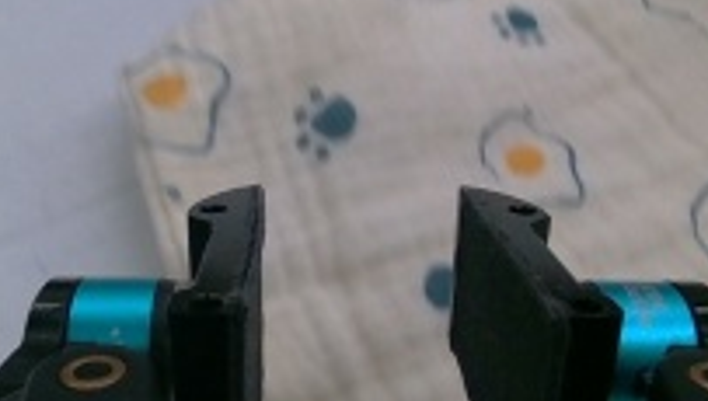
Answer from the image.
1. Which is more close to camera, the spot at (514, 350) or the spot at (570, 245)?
the spot at (514, 350)
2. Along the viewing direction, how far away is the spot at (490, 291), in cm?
about 9.2 cm
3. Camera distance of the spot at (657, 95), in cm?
about 21.5 cm
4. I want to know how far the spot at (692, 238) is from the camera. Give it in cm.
about 18.4 cm
